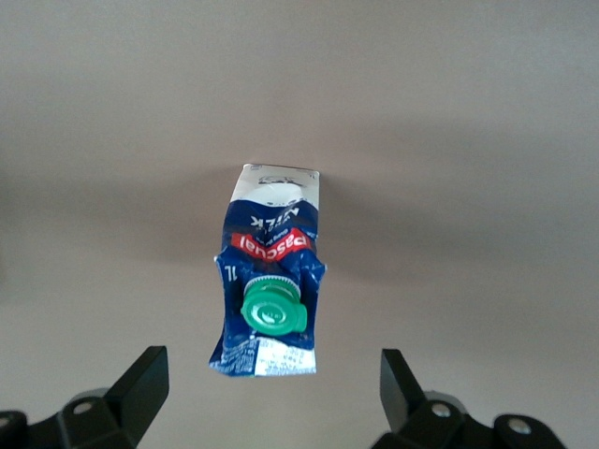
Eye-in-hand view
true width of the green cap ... 3 centimetres
